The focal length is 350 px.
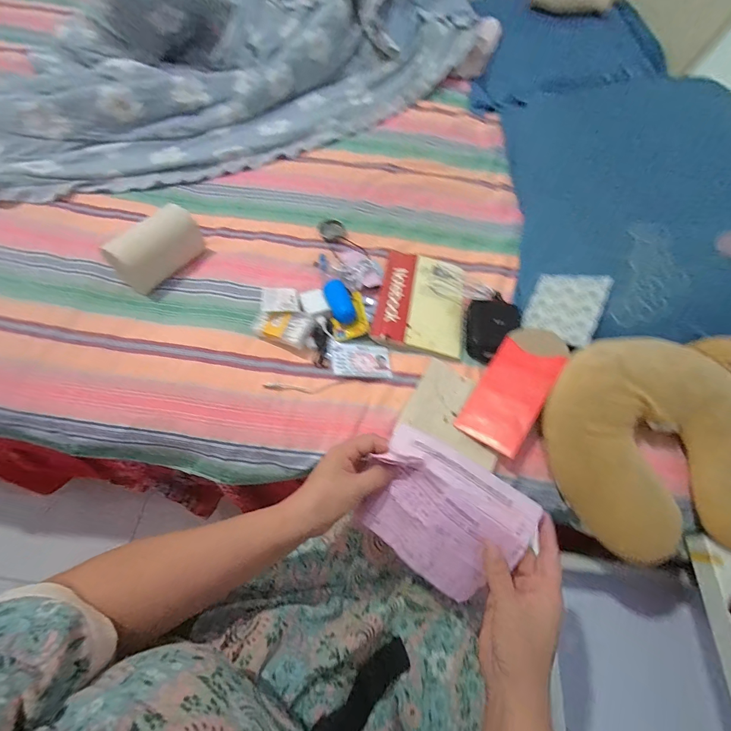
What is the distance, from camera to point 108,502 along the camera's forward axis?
41.22 inches

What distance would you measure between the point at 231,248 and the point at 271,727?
0.607m

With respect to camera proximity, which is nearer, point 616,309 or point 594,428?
point 594,428

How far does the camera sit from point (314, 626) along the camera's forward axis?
38.2 cm

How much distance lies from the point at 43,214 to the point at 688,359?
1102 mm

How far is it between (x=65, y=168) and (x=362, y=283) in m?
0.593

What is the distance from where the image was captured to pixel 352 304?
1.799 feet

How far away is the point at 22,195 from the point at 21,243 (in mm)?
85

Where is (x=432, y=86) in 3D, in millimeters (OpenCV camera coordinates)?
(167, -698, 883)

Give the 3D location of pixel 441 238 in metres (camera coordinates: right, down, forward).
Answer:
(0.145, -0.243, 0.672)

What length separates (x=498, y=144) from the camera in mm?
825

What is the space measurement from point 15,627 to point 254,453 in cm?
26.5

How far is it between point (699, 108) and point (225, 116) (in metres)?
0.951

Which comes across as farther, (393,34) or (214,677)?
(393,34)

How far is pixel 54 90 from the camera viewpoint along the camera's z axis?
64.1 centimetres

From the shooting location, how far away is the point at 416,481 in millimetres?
365

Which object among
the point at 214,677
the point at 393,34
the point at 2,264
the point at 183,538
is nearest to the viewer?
the point at 214,677

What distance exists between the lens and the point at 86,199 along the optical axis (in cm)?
65.0

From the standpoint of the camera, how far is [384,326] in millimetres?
540

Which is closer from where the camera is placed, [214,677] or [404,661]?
[214,677]

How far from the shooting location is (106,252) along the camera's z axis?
19.73 inches

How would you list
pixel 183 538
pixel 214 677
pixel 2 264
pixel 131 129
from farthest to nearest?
pixel 131 129 → pixel 2 264 → pixel 183 538 → pixel 214 677

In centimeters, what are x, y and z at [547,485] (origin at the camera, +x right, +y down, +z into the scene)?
(24.4, 16.0, 47.3)
